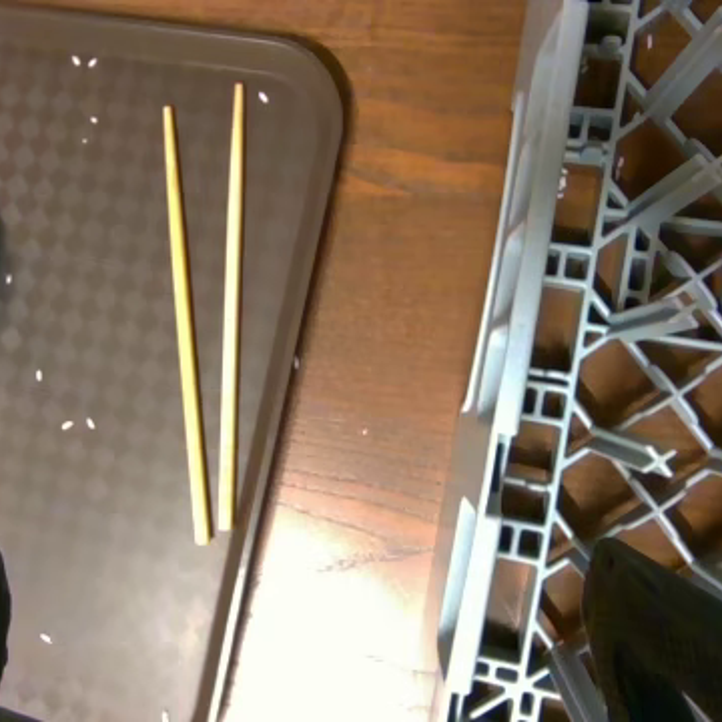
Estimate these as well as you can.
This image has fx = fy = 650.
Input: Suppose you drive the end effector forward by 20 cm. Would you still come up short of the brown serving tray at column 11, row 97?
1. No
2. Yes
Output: 2
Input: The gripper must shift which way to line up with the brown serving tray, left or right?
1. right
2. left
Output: 2
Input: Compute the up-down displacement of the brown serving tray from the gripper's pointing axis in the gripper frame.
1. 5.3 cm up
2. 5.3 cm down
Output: 1
